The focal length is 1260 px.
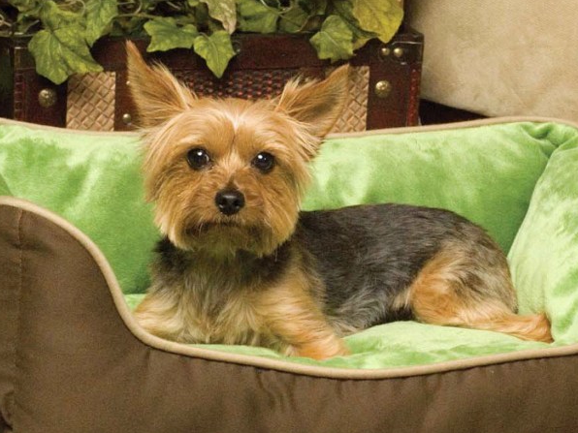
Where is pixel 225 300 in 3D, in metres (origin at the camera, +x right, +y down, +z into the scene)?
(-0.10, 0.14, 2.09)

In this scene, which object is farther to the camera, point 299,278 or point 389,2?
point 389,2

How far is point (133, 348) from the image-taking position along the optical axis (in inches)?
65.9

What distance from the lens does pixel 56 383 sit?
65.1 inches

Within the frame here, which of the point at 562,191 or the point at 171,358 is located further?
the point at 562,191

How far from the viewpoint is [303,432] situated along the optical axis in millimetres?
1659

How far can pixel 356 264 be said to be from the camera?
230 cm

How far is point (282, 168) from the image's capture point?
2.04 meters

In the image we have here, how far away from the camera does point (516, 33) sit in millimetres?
3025

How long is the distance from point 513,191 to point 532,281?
28cm

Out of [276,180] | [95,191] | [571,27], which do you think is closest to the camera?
[276,180]

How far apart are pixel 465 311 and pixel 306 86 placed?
0.50m

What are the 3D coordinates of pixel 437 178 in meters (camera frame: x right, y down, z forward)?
(0.30, -0.08, 2.55)

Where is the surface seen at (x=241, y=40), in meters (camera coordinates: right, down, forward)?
(-0.11, -0.41, 2.91)

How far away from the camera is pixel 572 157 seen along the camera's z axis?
2.38 metres

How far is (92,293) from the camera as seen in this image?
1.68 meters

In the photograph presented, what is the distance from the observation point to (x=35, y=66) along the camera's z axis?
280cm

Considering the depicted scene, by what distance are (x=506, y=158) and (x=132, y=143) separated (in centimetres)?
74

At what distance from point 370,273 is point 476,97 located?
99cm

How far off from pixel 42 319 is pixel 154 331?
0.45m

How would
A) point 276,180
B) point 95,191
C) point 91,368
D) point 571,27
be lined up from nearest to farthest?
point 91,368 → point 276,180 → point 95,191 → point 571,27

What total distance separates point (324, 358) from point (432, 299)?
32cm

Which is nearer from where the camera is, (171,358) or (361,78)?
(171,358)
